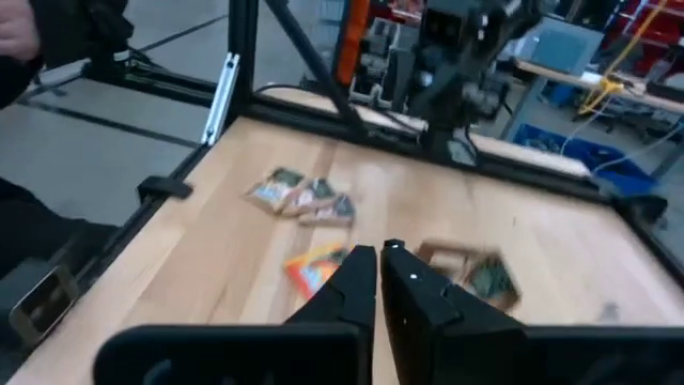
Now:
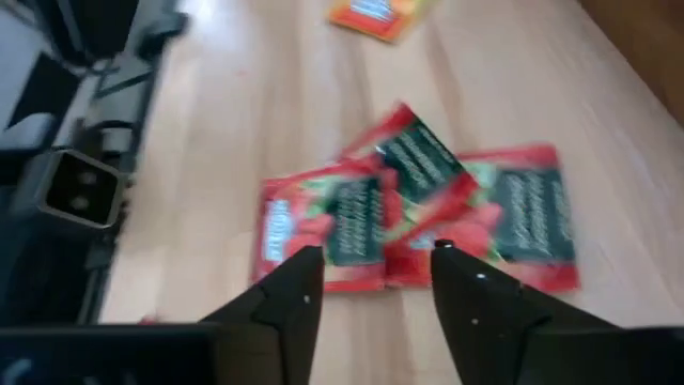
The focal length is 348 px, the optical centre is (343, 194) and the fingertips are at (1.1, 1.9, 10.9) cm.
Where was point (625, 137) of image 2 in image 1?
out of view
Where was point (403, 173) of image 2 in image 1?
out of view
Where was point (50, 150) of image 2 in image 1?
[46, 264]
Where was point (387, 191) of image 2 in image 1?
out of view
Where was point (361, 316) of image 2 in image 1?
out of view
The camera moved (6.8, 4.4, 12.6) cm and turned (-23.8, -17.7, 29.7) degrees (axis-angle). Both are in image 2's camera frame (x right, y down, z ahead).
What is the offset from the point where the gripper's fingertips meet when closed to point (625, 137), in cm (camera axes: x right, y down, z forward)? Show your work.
Match in image 1: out of view, so can't triangulate
Estimated depth ≈ 14.8 cm
Right of the camera ≈ 12.2 cm
Down from the camera ≈ -2.4 cm
From the fingertips = (right, down, depth) - fingertips = (12.2, -2.4, 14.8) - (1.1, 1.9, 10.9) = (11.1, -4.3, 3.9) cm
Between the fingers? no
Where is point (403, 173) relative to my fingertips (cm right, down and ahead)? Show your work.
Match in image 1: out of view, so can't triangulate
Estimated depth ≈ 16.8 cm
Right of the camera = (x - centre x) × depth / focal length = (403 - 343) × 16.8 / 348 = 2.9 cm
Down from the camera = (y - centre y) × depth / focal length = (173 - 194) × 16.8 / 348 = -1.0 cm
From the fingertips = (right, down, depth) - fingertips = (2.9, -1.0, 16.8) - (1.1, 1.9, 10.9) = (1.8, -2.9, 5.9) cm
Between the fingers? no
